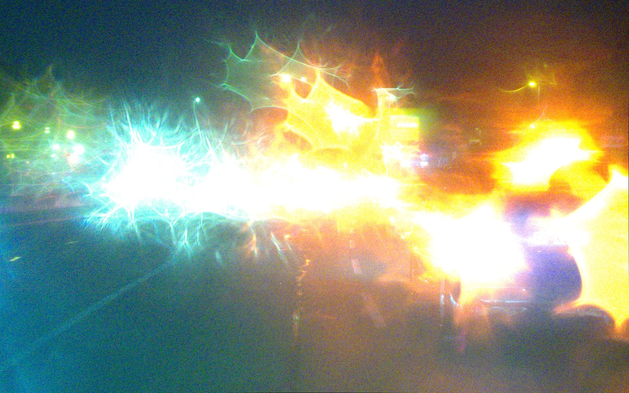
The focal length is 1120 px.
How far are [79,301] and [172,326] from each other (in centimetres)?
249

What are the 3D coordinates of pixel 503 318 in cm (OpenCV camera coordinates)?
(161, 105, 948)

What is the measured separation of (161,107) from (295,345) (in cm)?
4381

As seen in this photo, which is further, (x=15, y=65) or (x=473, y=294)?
(x=15, y=65)

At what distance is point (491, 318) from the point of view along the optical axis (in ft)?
30.5

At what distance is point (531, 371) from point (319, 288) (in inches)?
239

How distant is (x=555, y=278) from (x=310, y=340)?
240 centimetres

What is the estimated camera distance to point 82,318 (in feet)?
38.4

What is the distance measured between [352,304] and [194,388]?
532cm

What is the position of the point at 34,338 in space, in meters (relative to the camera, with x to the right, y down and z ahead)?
(-2.53, 1.32, 10.22)

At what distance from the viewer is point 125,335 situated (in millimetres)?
10543

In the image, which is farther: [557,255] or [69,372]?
[557,255]

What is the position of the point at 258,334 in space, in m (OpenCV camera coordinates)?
(-0.52, 1.37, 10.86)

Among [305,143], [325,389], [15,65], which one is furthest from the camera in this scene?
[305,143]

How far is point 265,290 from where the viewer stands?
14567 millimetres

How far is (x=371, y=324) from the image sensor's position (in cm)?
1125

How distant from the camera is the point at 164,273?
683 inches

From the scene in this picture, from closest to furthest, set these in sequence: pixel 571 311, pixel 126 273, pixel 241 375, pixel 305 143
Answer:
pixel 241 375, pixel 571 311, pixel 126 273, pixel 305 143

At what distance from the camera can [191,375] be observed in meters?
8.41

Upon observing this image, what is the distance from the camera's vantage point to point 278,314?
1197 centimetres

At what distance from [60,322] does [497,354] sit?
14.6 feet

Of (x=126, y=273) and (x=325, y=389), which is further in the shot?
(x=126, y=273)

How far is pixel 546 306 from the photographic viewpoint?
9.22 m
